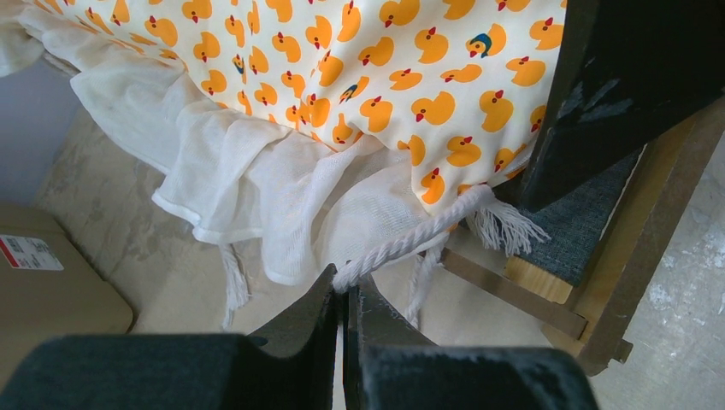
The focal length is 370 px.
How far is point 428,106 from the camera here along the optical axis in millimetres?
148

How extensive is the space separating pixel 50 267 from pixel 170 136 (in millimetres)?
204

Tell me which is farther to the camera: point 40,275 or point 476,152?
point 40,275

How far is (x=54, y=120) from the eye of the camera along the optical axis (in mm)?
430

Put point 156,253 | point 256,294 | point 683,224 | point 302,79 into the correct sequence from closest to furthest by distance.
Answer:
point 302,79 → point 683,224 → point 256,294 → point 156,253

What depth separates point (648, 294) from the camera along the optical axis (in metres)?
0.222

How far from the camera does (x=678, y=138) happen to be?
0.144 m

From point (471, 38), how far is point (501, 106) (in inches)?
1.50

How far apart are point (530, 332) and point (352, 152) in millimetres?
170

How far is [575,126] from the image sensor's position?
0.123m

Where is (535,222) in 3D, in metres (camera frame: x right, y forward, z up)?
(0.080, 0.176, -0.007)

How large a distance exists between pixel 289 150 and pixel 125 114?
0.479 feet

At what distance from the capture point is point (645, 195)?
0.149m

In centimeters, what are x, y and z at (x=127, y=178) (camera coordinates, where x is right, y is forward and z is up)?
(-25.9, 39.1, 3.1)

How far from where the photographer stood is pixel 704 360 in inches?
8.21

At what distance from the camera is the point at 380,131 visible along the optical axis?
0.157 meters

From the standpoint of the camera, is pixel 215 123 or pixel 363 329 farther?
pixel 215 123

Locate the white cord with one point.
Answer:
(410, 239)
